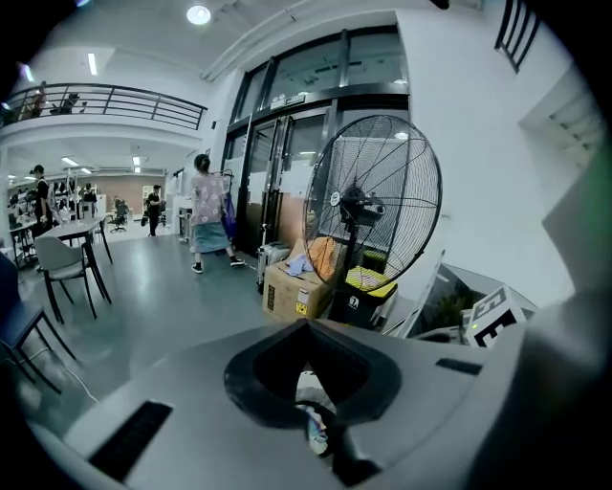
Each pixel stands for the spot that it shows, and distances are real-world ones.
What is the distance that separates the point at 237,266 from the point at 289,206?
126.4 centimetres

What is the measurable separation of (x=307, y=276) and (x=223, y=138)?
3.768 metres

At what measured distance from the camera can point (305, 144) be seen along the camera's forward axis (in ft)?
5.888

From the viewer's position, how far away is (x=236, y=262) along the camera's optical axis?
87.01 inches

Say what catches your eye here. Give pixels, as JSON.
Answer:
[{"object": "clothes", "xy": [313, 425]}]

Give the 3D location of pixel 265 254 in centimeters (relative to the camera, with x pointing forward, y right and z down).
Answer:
(144.4, -40.2, 5.7)

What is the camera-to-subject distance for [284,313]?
3.797ft

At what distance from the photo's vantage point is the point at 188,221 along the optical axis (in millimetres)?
2671

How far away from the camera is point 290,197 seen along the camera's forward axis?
80.06 inches

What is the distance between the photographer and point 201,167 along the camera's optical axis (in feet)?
4.760

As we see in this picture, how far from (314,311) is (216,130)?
410.5 centimetres

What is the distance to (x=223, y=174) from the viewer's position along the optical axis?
230.1cm

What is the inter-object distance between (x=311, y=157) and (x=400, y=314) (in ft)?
6.726

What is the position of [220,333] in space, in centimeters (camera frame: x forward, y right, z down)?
(100.8, -70.3, 70.7)

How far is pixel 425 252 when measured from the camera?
1.015 metres

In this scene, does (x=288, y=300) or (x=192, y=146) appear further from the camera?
(x=192, y=146)

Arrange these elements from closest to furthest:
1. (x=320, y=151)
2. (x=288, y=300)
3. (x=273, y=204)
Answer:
1. (x=288, y=300)
2. (x=320, y=151)
3. (x=273, y=204)

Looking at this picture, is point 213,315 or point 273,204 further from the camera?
point 273,204
